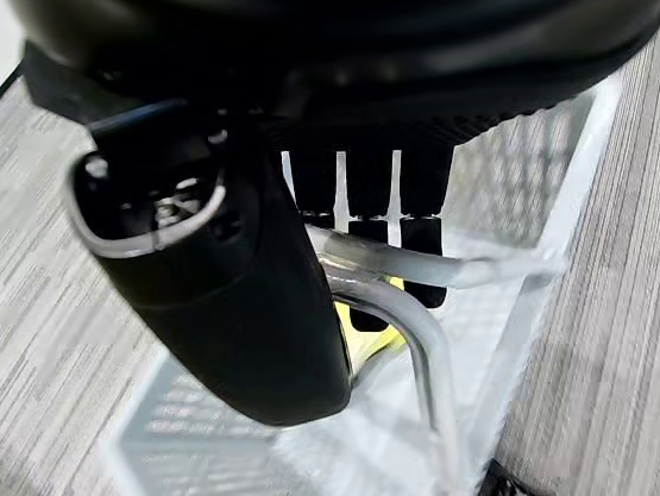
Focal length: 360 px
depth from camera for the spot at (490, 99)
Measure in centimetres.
5.6 centimetres
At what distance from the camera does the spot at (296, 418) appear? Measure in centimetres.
8.0 centimetres
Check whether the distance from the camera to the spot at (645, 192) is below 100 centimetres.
yes
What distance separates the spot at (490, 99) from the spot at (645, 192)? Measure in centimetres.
74.1 centimetres
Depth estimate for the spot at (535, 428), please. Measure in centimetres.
50.7 centimetres
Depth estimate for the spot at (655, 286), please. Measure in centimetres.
52.4 centimetres
